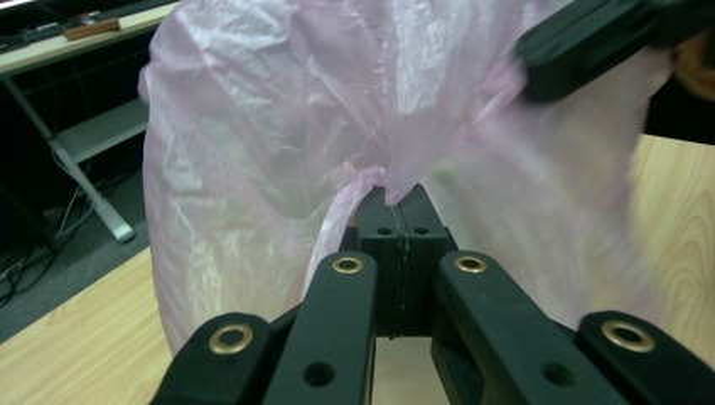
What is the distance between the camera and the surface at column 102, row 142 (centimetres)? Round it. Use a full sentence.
In this image, the depth of the surface at column 102, row 142 is roughly 167 centimeters.
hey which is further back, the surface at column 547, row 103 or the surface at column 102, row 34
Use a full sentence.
Given the surface at column 547, row 103 and the surface at column 102, row 34, the farther one from the lens is the surface at column 102, row 34.
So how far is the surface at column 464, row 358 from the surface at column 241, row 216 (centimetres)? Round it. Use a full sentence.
The distance from the surface at column 464, row 358 to the surface at column 241, row 216 is 12 centimeters.
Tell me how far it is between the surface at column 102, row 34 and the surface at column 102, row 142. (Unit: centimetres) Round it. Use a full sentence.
Measured point to point, the surface at column 102, row 34 and the surface at column 102, row 142 are 59 centimeters apart.
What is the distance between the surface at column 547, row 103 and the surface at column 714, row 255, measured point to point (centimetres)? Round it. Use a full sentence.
Going straight from the surface at column 547, row 103 to the surface at column 714, row 255 covers 31 centimeters.
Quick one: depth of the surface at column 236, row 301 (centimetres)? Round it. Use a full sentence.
The camera sees the surface at column 236, row 301 at a depth of 16 centimeters.
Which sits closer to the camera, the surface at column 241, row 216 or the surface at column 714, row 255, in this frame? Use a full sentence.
Checking the surface at column 241, row 216 against the surface at column 714, row 255, the one with less depth is the surface at column 241, row 216.
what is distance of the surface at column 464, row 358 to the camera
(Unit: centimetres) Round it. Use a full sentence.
In this image, the depth of the surface at column 464, row 358 is roughly 7 centimeters.
